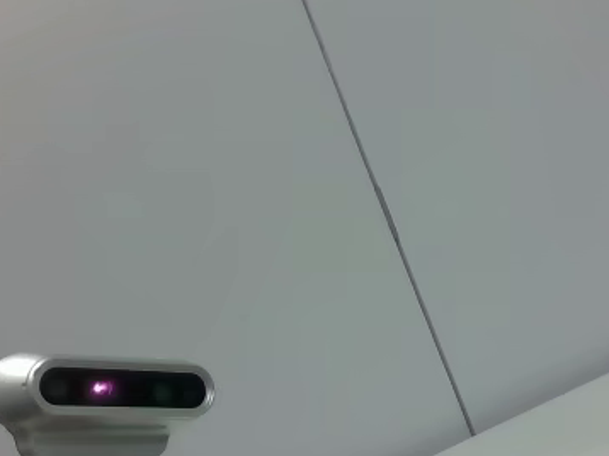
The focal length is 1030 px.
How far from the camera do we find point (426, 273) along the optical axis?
2.937 feet

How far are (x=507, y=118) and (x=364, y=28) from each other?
0.150 metres

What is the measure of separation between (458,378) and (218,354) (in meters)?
0.214

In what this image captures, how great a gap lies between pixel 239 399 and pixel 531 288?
0.918 feet

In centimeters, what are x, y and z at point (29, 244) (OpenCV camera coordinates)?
(-21.6, 1.3, 81.5)

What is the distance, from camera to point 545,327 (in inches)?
36.09

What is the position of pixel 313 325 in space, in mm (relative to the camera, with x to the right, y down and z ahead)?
(8, 83, 867)

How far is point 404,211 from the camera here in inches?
35.16

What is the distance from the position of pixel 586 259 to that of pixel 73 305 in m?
0.452

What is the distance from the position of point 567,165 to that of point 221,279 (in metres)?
0.328

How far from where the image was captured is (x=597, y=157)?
36.90 inches

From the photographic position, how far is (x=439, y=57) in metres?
0.905

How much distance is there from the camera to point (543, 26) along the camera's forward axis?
0.929 m

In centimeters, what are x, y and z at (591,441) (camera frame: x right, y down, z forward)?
(20.9, 15.6, 74.5)

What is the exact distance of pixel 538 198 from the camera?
923mm

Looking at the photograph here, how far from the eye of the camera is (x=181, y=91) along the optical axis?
2.777 feet

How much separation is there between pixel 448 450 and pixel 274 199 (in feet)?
0.846

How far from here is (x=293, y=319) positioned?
863 millimetres
